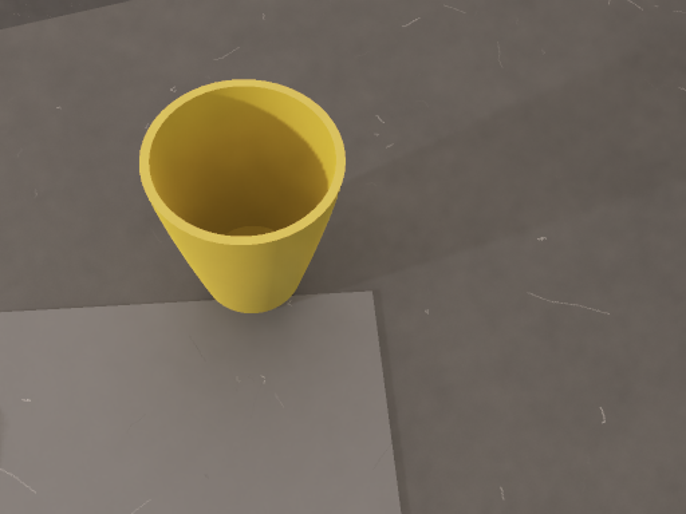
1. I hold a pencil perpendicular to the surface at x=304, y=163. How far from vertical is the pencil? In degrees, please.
approx. 81°
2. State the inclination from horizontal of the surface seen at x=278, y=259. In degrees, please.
approx. 82°
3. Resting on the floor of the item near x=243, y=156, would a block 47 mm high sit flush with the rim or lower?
yep
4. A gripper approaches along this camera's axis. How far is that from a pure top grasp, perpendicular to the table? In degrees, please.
approx. 29°
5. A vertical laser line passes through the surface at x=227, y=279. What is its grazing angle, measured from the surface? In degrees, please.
approx. 10°
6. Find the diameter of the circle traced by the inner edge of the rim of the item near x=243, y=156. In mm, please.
approx. 81 mm
